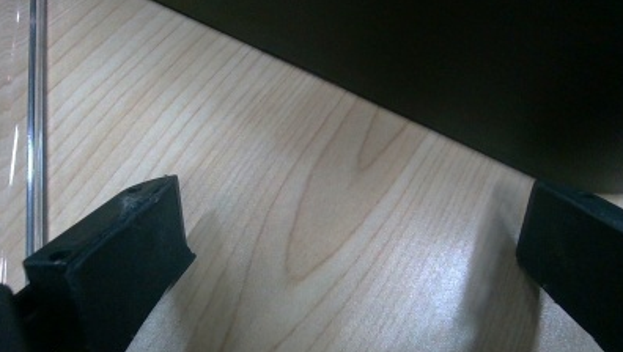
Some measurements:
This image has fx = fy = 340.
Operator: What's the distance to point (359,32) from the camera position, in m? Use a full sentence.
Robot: Point (359,32) appears at a camera distance of 0.093 m.
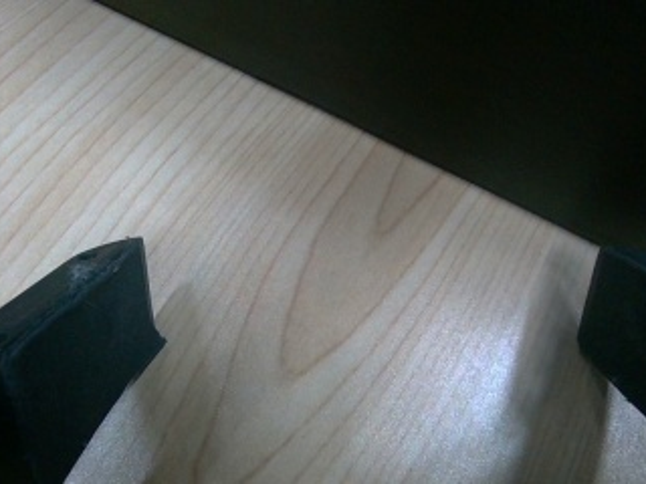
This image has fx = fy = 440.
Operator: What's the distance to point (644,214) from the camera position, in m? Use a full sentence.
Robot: Point (644,214) appears at a camera distance of 0.087 m.
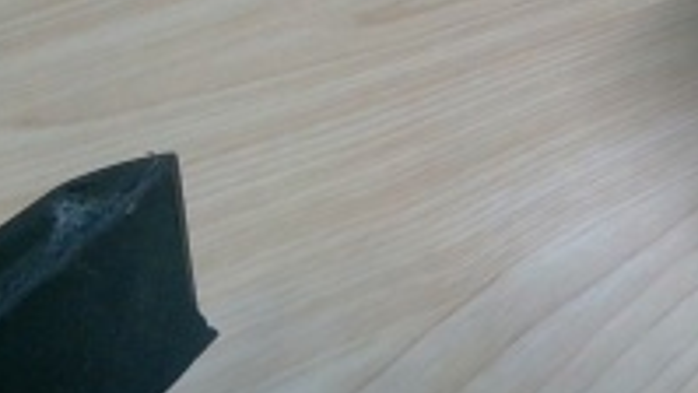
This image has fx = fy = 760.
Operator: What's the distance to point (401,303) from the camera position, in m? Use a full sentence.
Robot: Point (401,303) appears at a camera distance of 0.164 m.
